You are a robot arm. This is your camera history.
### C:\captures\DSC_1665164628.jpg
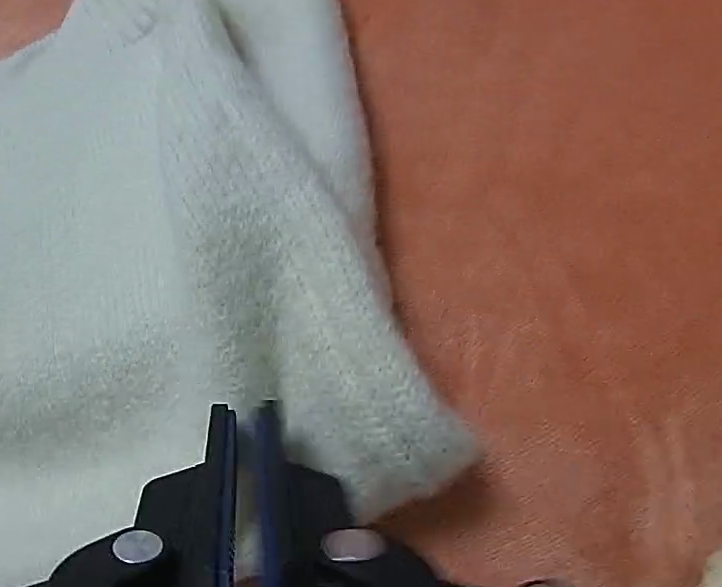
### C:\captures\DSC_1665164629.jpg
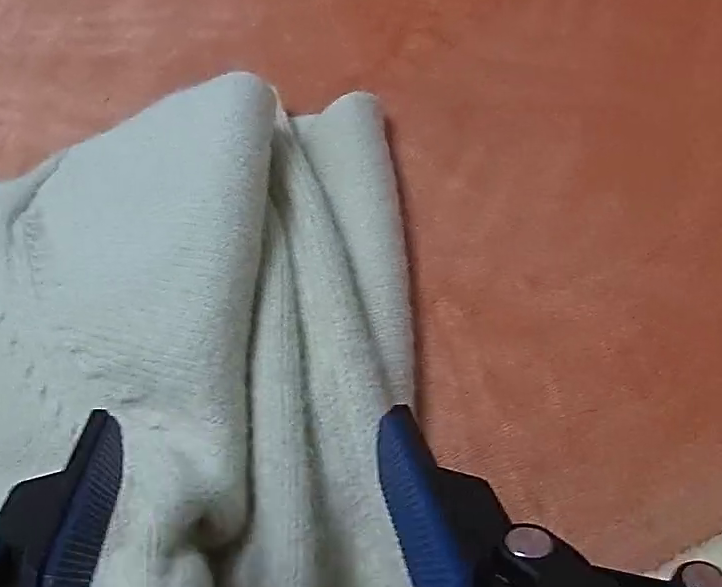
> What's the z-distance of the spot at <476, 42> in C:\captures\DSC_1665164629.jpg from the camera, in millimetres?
258 mm
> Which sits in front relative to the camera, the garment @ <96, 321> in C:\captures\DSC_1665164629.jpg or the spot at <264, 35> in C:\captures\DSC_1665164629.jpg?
the garment @ <96, 321> in C:\captures\DSC_1665164629.jpg
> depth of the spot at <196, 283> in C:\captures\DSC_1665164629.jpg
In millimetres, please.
176 mm
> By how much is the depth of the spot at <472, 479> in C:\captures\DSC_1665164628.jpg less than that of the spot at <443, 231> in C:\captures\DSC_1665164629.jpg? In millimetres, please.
103 mm
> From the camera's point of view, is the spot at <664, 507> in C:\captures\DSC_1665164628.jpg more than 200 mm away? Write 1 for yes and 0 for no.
0
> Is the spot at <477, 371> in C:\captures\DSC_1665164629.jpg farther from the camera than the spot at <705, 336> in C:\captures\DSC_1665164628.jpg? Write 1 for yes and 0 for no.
1
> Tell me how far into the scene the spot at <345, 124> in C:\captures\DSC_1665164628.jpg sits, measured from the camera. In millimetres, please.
158 mm
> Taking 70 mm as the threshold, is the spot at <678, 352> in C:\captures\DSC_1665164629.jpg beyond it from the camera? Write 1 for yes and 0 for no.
1
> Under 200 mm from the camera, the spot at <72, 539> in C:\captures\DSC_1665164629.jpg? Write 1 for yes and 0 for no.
1
